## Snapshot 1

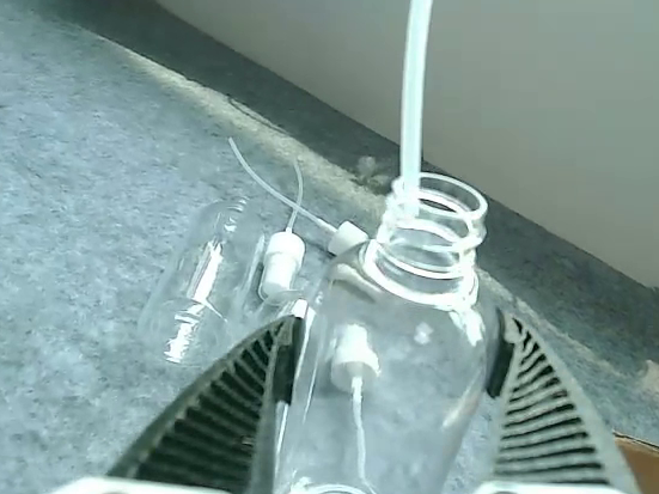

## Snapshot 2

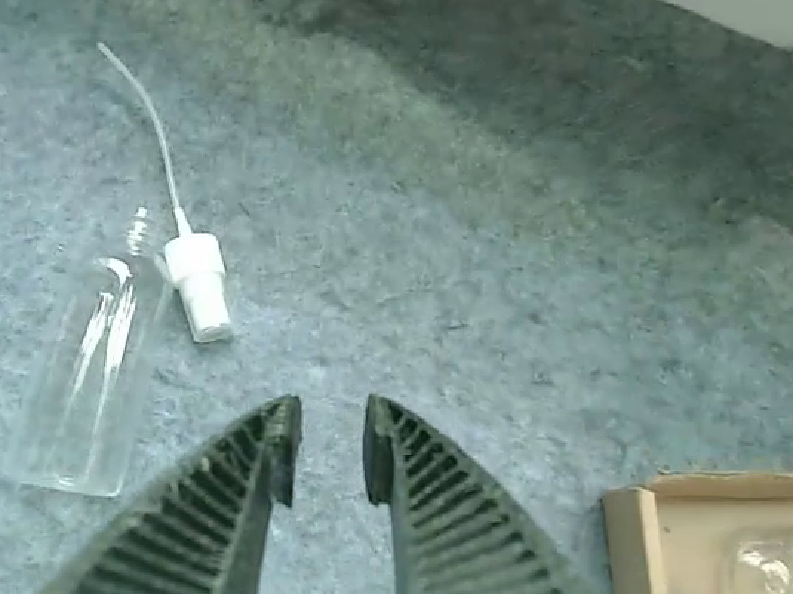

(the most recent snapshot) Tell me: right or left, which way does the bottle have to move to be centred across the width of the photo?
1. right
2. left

1.

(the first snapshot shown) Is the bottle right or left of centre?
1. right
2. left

2.

